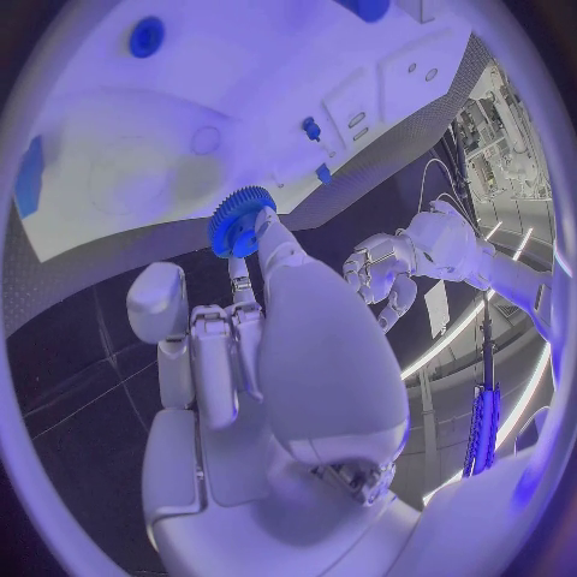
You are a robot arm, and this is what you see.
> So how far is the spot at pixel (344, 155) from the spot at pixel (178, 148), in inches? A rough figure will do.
About 10 in.
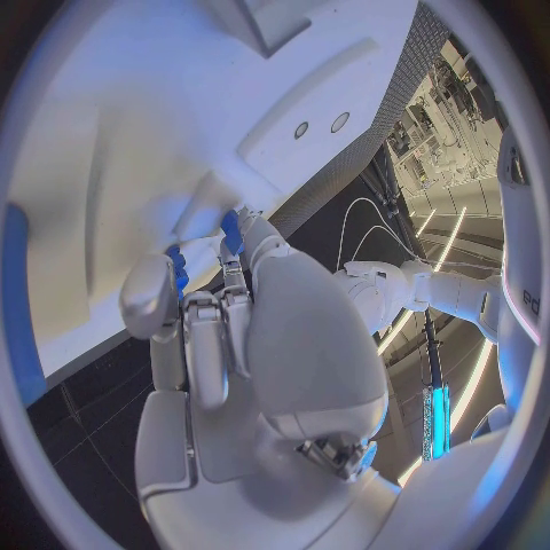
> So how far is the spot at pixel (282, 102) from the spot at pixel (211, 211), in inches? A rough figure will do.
About 3 in.
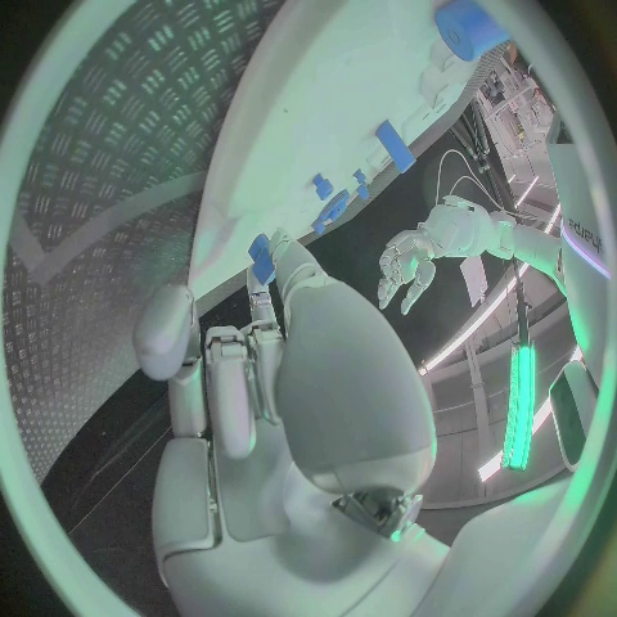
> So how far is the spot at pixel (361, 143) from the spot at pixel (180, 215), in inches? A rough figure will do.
About 6 in.
